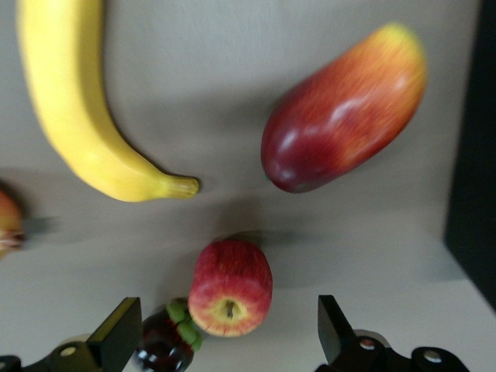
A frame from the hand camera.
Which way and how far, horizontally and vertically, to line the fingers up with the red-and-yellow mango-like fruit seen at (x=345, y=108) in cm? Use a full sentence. The planar move that aligns the end effector with the red-and-yellow mango-like fruit seen at (x=345, y=108) is 6.2 cm to the right and 10.6 cm up.
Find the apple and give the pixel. (x=230, y=287)
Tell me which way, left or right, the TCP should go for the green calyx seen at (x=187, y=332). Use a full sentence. To line up with the green calyx seen at (x=187, y=332), the gripper must shift left.
